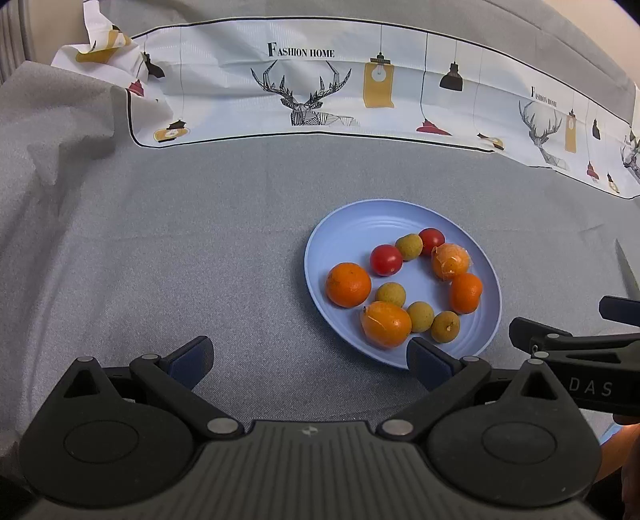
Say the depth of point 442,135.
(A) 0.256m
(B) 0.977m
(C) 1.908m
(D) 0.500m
(D) 0.500m
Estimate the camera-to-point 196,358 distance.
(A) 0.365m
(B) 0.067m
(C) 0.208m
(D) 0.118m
(D) 0.118m
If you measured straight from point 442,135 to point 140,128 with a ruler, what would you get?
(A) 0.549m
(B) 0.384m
(A) 0.549m
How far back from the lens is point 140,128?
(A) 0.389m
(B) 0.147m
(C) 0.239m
(A) 0.389m
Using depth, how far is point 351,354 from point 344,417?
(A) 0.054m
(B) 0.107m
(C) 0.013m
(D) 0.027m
(A) 0.054m
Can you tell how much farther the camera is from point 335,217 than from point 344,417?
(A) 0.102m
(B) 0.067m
(A) 0.102m
